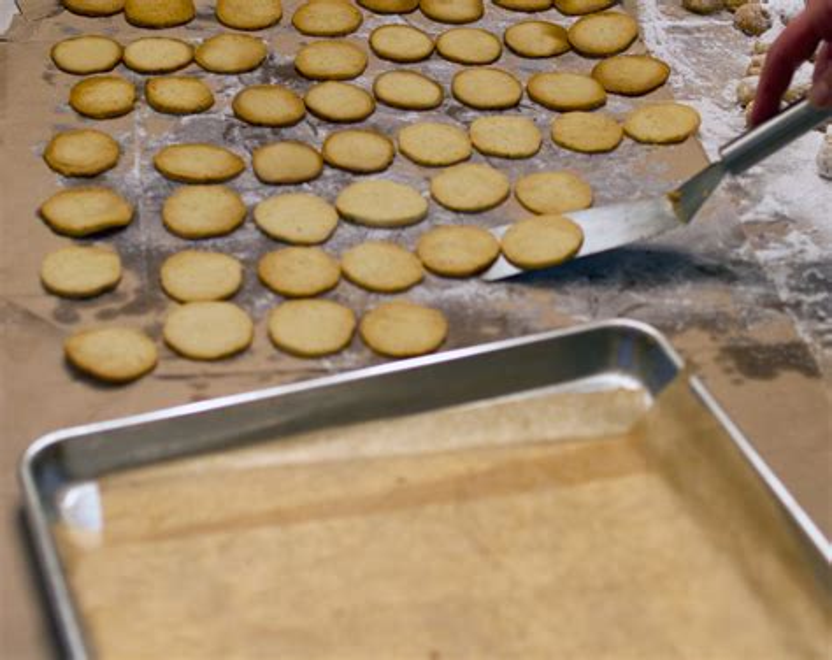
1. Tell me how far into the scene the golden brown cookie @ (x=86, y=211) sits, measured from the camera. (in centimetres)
101.4cm
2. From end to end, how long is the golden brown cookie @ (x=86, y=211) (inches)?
2.0in
